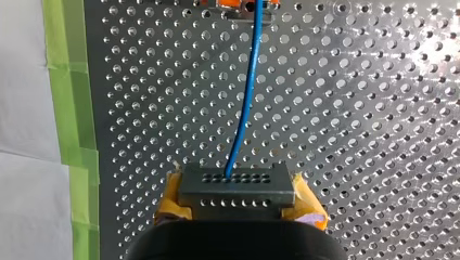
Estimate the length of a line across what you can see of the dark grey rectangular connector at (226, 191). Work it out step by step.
Physical size ≈ 4.1 cm
Opposite edges: (179, 191), (293, 191)
Size in the image = 293 - 179 = 114 px
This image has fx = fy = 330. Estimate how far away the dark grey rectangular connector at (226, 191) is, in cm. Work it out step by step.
Depth = focal length * physical size / size in the image = 330 * 4.1 / 114 = 11.9 cm
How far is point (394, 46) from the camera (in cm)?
31.0
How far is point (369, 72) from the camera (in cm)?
31.9
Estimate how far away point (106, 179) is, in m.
0.409
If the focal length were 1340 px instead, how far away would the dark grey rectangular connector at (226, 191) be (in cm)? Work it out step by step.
Depth = focal length * physical size / size in the image = 1340 * 4.1 / 114 = 48.2 cm
